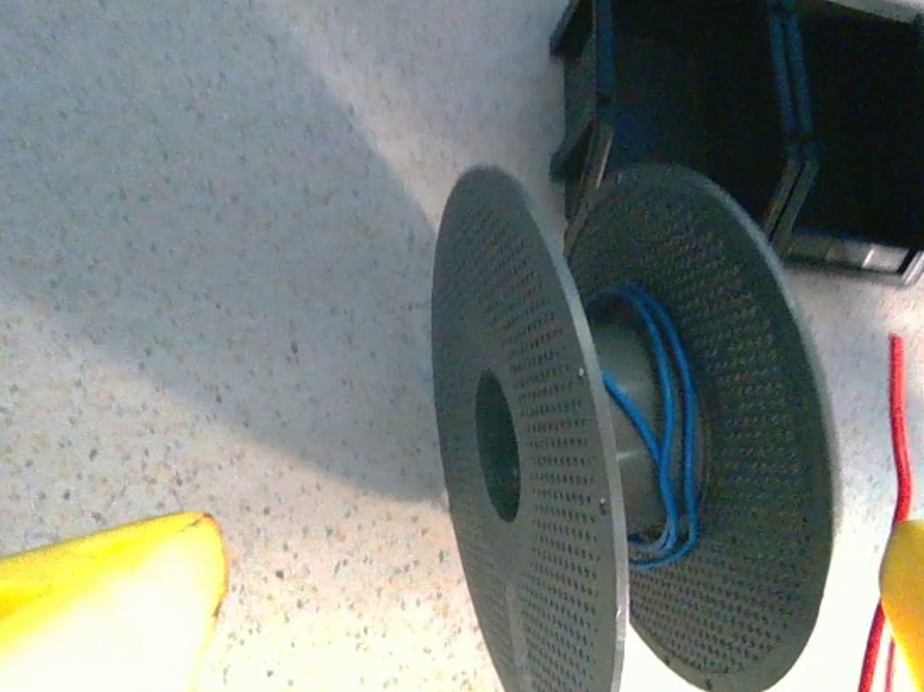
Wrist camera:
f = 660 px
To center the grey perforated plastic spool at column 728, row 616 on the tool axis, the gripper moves 2.4 inches right and 4.7 inches down.
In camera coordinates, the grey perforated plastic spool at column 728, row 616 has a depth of 8.7 inches.
